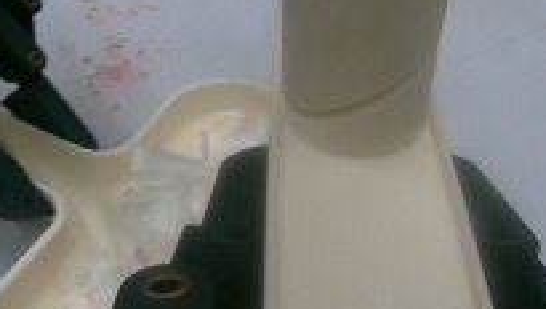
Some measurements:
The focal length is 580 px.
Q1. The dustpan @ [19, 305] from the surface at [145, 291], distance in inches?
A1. 5.6 inches.

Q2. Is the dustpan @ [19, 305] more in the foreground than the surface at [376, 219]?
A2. No.

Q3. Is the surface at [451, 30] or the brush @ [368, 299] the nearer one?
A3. The brush @ [368, 299].

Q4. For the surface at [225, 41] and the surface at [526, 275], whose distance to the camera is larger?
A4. The surface at [225, 41].

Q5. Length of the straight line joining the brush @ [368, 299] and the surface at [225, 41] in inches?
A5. 11.7 inches.

